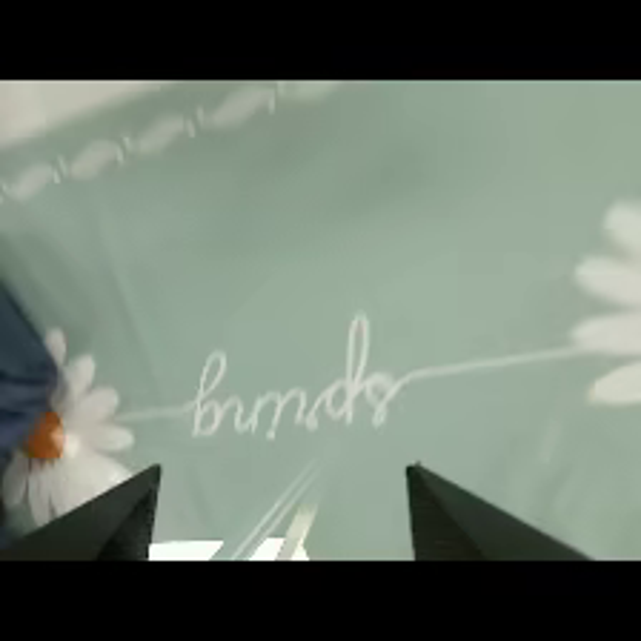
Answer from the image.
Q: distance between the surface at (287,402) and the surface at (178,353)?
The distance is about 55 mm.
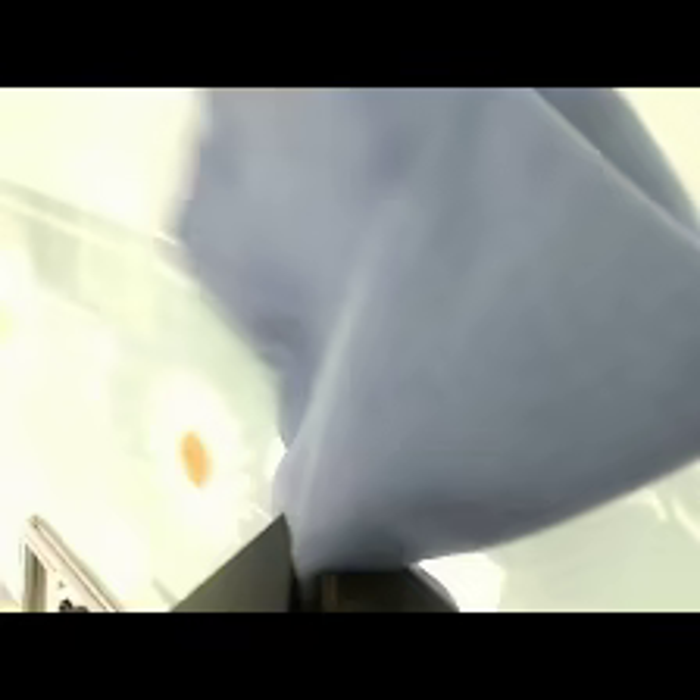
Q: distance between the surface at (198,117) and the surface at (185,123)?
The distance is about 13 mm.
